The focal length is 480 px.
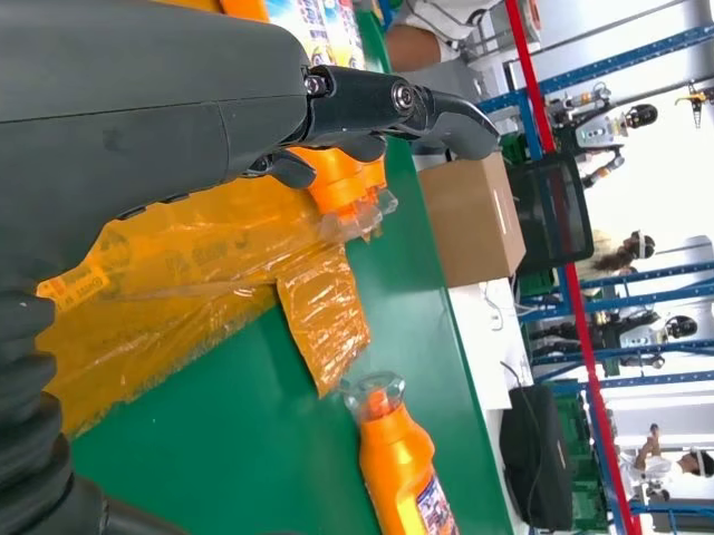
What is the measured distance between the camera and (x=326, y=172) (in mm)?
483

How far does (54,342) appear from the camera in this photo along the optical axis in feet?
0.872

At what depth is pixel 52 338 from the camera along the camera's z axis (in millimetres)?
265

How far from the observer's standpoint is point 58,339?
0.882 feet

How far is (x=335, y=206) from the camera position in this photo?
1.657 ft

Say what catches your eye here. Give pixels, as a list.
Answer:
- bottle (405, 468)
- sheet (199, 279)
